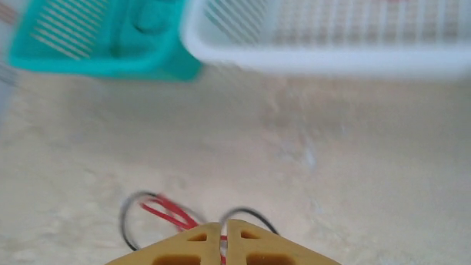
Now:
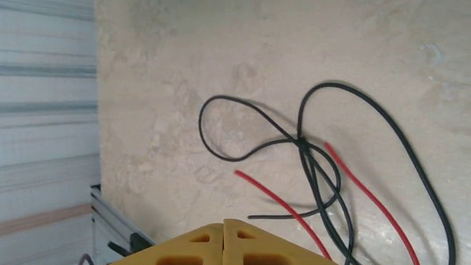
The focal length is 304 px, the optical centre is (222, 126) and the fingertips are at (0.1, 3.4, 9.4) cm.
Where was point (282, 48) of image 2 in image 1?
[215, 174]
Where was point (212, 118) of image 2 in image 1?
[135, 216]
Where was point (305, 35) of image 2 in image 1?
[234, 170]
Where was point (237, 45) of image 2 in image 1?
[175, 159]
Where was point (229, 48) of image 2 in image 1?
[167, 159]
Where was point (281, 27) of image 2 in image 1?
[216, 158]
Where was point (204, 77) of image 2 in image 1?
[134, 177]
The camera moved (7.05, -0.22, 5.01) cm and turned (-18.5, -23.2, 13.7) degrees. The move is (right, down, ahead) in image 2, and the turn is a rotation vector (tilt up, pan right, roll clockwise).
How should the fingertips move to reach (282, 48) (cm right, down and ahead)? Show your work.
In image 1: (215, 174)
Lens distortion: small
Without the rotation = (215, 174) rotated by (18.5, 23.2, -13.7) degrees = (345, 59)
Disparity in x = 345 - 282 = 63 px
Pixels from centre = 345 - 222 = 123 px
Depth = (focal length × move right - pixels from centre × move ahead) / disparity = (304 × 7.05 - 123 × 5.01) / 63 = (2143.2 - 616.23) / 63 = 1526.97 / 63 = 24.2 cm
Right of the camera = (x - centre x) × depth / focal length = (282 - 222) × 24.2 / 304 = 4.8 cm
Down from the camera = (y - centre y) × depth / focal length = (48 - 126) × 24.2 / 304 = -6.2 cm
Offset = (right, down, depth) - fingertips = (4.8, -6.2, 24.2) - (0.1, 3.4, 9.4) = (4.7, -9.6, 14.8) cm
Between the fingers? no
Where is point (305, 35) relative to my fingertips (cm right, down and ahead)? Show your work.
In image 1: (234, 170)
Lens distortion: small
Without the rotation = (234, 170) rotated by (18.5, 23.2, -13.7) degrees = (366, 49)
Disparity in x = 366 - 305 = 61 px
Pixels from centre = 366 - 222 = 144 px
Depth = (focal length × move right - pixels from centre × move ahead) / disparity = (304 × 7.05 - 144 × 5.01) / 61 = (2143.2 - 721.44) / 61 = 1421.76 / 61 = 23.3 cm
Right of the camera = (x - centre x) × depth / focal length = (305 - 222) × 23.3 / 304 = 6.4 cm
Down from the camera = (y - centre y) × depth / focal length = (35 - 126) × 23.3 / 304 = -7.0 cm
Offset = (right, down, depth) - fingertips = (6.4, -7.0, 23.3) - (0.1, 3.4, 9.4) = (6.3, -10.4, 13.9) cm
Between the fingers? no
